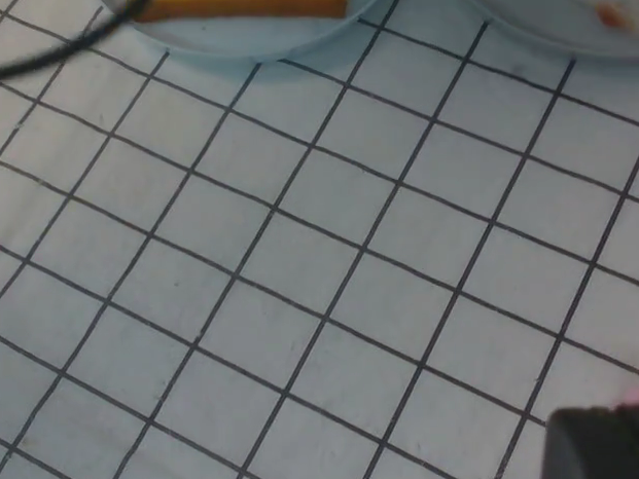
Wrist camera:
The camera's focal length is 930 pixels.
Q: depth of the point at column 614, row 208
Options: 45.2 cm | 98.1 cm | 20.8 cm
A: 45.2 cm
Q: Taking depth into account, what's the distance between the point at column 421, row 87 and the point at column 214, row 337?
Options: 10.7 cm | 16.9 cm | 6.8 cm
A: 16.9 cm
Q: Guess how far the point at column 421, row 87 is from the lens.
Options: 48.6 cm | 22.2 cm
A: 48.6 cm
Q: What is the depth value of the point at column 428, row 37?
Options: 49.9 cm | 104.7 cm | 23.8 cm
A: 49.9 cm
Q: From where this photo was taken, how far away is the point at column 317, row 183?
Options: 46.3 cm | 8.5 cm | 15.0 cm | 26.3 cm
A: 46.3 cm
Q: Give me the depth of the point at column 370, row 110.
Options: 106.0 cm | 48.1 cm | 71.4 cm
A: 48.1 cm
